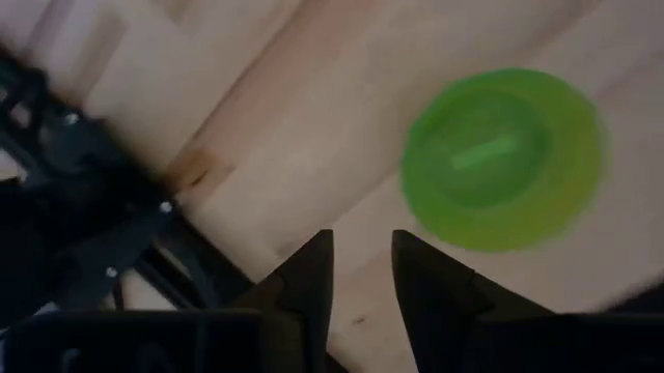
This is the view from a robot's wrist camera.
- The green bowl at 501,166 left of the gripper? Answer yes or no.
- No
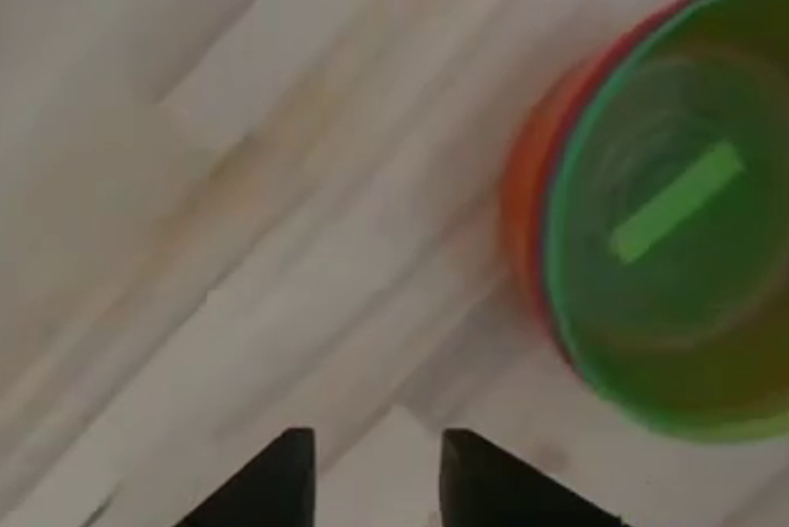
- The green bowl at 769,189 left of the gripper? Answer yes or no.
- No
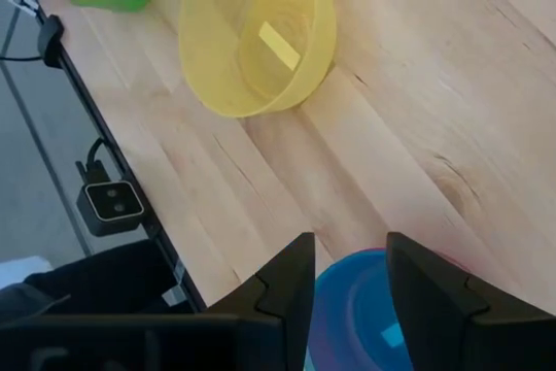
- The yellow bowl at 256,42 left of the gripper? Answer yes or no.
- Yes
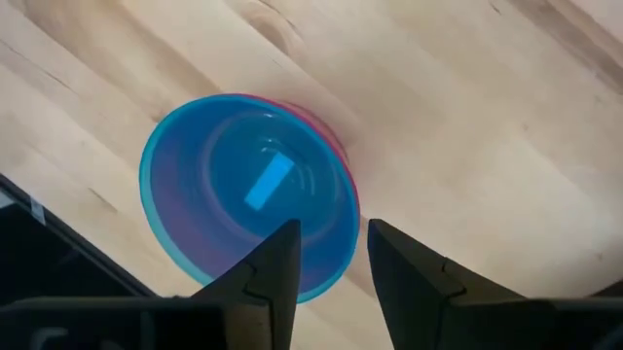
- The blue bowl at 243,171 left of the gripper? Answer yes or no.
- Yes
